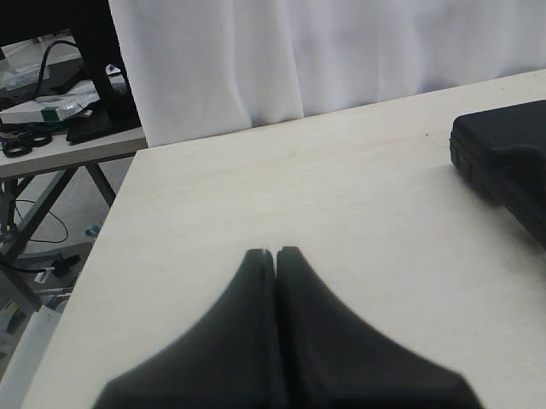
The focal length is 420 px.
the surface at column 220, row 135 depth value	27.1 inches
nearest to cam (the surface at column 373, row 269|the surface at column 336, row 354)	the surface at column 336, row 354
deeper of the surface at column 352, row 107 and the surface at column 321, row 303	the surface at column 352, row 107
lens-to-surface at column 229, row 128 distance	27.1 inches
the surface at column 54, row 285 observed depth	48.8 inches
